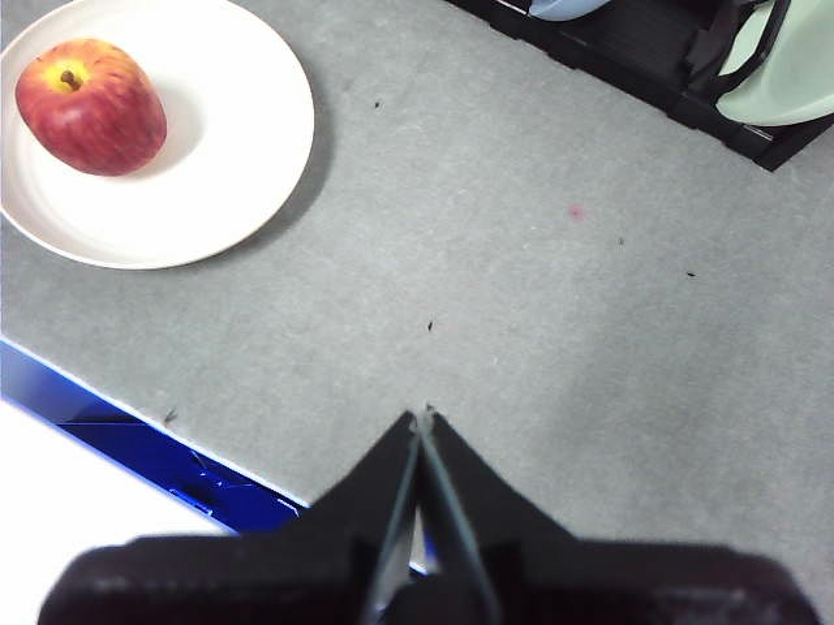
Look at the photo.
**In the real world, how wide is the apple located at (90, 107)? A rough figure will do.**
3 inches

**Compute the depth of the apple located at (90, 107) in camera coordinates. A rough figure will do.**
12 inches

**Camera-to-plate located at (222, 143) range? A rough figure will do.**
15 inches

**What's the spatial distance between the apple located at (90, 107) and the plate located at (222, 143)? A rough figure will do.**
4 inches

